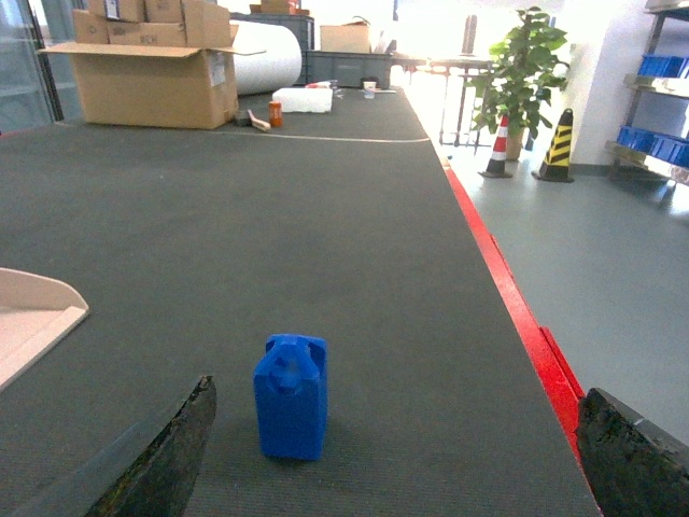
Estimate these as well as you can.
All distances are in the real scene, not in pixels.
<question>Find the distance between pixel (478, 237) and pixel (645, 429).</question>
<answer>~68.3 centimetres</answer>
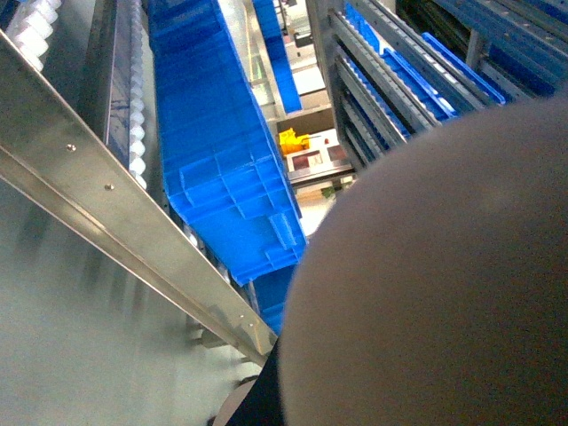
<question>Find the distance between pixel (359, 264) and pixel (162, 267).</question>
<answer>~48.0 centimetres</answer>
